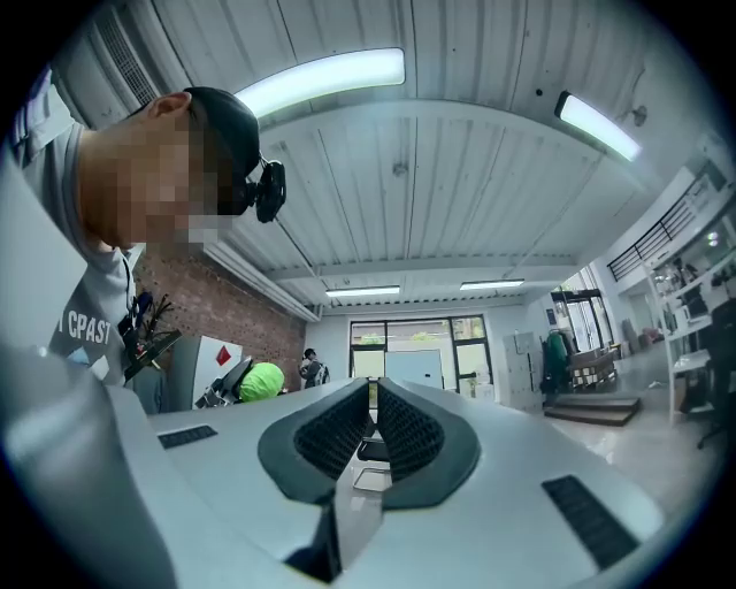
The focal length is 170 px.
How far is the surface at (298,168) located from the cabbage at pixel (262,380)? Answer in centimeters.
164.8 cm

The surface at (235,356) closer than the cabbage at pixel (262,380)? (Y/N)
N

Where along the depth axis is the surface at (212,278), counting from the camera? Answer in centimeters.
175.6 cm

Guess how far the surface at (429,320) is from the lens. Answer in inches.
170.9 in

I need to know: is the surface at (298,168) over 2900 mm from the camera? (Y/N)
N

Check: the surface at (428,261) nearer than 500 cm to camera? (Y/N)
Y

